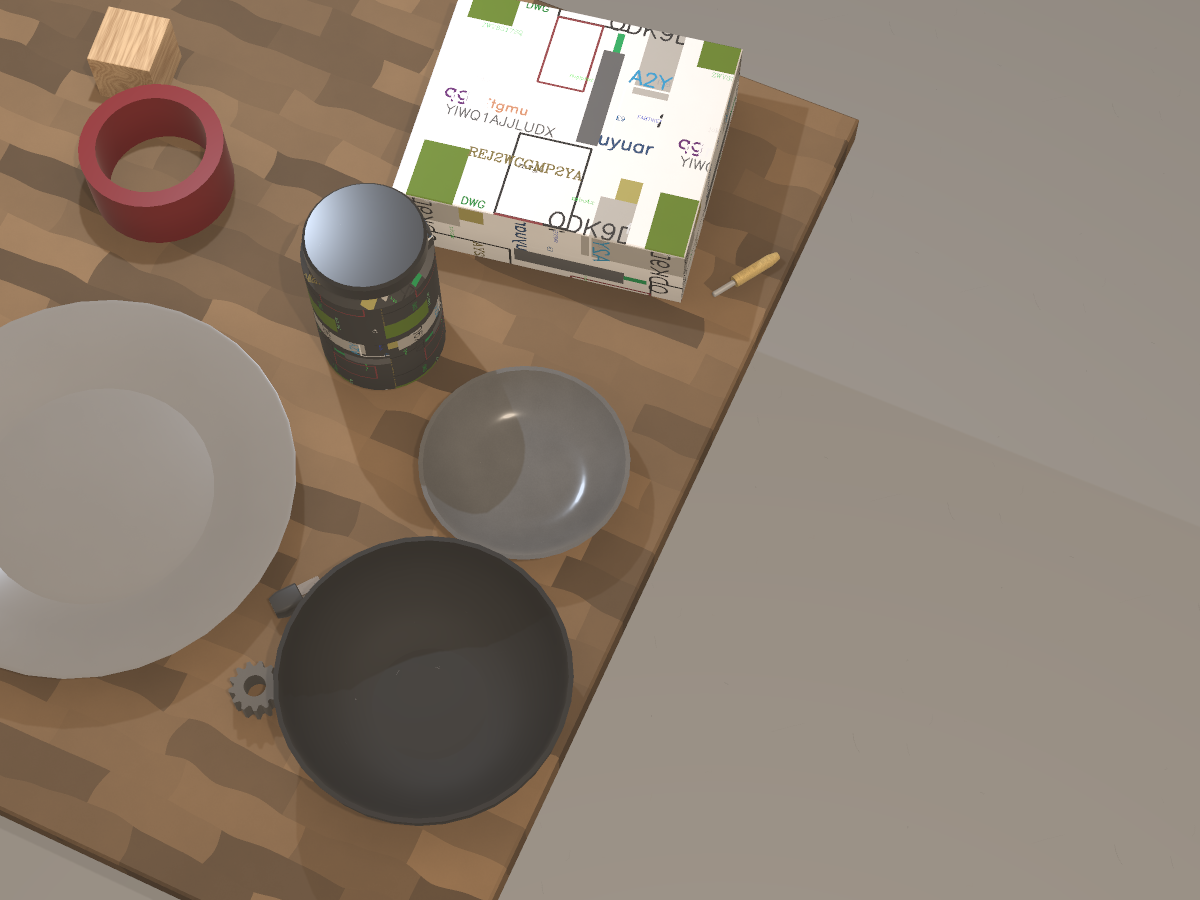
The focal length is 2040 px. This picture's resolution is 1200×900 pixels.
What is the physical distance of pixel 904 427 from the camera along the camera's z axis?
2.27 meters

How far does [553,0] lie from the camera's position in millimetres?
2507

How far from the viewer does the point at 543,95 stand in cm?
139.6

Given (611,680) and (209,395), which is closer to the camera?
(209,395)

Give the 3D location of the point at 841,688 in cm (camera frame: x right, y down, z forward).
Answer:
(25.4, 25.1, 214.5)

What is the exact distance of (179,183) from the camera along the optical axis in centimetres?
138.3

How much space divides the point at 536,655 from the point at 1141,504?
115.3 cm

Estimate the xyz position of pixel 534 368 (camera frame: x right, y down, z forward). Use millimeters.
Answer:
(-43, -54, 1350)

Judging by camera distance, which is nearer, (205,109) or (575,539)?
(575,539)

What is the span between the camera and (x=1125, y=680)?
7.054 feet

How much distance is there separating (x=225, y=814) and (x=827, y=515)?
3.593 feet

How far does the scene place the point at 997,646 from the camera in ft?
7.10

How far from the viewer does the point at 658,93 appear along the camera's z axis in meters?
1.40

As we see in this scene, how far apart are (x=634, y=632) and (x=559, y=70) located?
892 mm

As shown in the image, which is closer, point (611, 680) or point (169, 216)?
point (169, 216)

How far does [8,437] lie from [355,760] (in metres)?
0.33

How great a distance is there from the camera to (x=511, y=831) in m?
1.25
